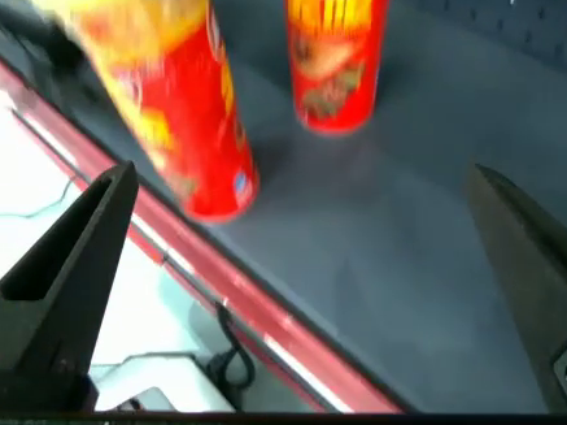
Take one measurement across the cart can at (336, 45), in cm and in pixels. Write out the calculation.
Real size ≈ 5.7 cm
Edges: (289, 45), (380, 45)
Size in pixels = 380 - 289 = 91 px
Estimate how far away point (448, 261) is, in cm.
27.6
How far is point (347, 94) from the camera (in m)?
0.293
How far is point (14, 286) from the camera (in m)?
0.077
